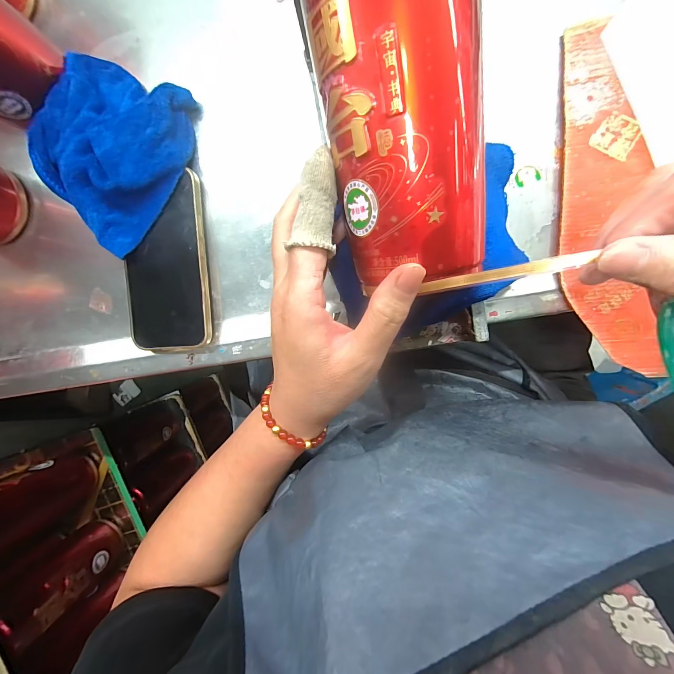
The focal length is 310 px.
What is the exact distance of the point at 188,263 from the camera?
279mm

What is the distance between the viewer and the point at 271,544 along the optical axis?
182 mm

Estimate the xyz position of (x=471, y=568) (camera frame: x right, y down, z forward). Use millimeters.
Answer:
(62, 108, 146)

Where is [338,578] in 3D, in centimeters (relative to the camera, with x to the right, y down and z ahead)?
(0.1, 11.2, 14.5)

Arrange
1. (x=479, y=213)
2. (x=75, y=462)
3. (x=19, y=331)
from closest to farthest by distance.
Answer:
1. (x=479, y=213)
2. (x=19, y=331)
3. (x=75, y=462)

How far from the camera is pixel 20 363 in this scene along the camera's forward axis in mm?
322

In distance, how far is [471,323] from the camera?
0.239m

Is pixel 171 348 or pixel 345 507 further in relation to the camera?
pixel 171 348

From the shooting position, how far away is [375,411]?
0.318 metres

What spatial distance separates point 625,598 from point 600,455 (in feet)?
0.382

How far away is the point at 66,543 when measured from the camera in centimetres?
45.9

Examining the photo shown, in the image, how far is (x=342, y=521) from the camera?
165 mm

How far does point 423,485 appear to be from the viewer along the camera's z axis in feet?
0.583

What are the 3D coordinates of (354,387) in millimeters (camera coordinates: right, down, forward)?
(10, 29, 182)

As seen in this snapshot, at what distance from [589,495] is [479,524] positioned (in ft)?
0.205

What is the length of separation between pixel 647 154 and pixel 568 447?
225 millimetres

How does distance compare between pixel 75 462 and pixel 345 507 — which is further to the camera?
pixel 75 462

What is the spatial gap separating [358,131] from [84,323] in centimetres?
31.7

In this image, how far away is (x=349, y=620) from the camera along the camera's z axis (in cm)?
13.3

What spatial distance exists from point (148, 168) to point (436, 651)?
0.353m

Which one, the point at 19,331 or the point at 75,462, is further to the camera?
the point at 75,462

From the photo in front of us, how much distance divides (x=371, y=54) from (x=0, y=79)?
0.912 ft

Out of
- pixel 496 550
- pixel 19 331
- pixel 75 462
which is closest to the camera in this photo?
pixel 496 550
